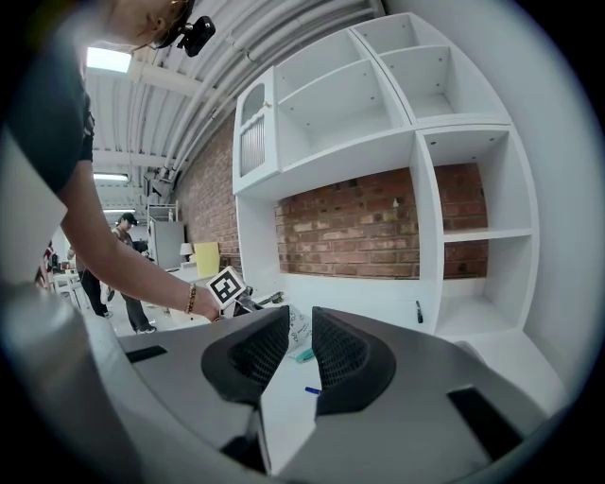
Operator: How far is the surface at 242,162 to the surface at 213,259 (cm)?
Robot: 112.6 centimeters
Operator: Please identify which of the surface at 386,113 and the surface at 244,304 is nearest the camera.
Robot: The surface at 244,304
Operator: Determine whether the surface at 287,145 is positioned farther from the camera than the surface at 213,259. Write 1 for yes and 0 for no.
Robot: 0
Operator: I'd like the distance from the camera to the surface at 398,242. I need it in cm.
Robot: 54.0 centimeters
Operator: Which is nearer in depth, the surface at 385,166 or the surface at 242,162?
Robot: The surface at 385,166
